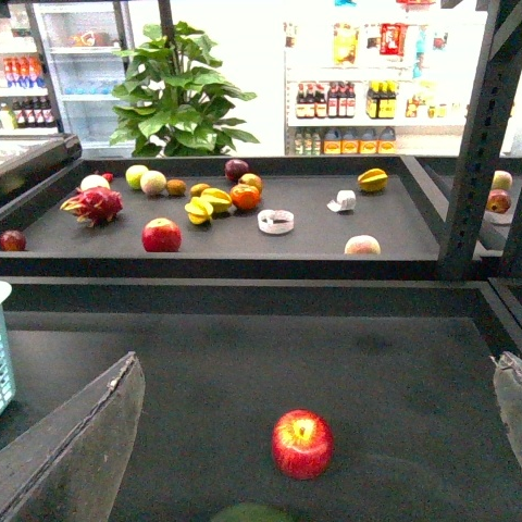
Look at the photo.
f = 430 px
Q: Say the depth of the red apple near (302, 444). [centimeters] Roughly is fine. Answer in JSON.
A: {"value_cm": 52}
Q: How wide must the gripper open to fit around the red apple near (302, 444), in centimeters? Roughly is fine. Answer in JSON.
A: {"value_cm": 7}
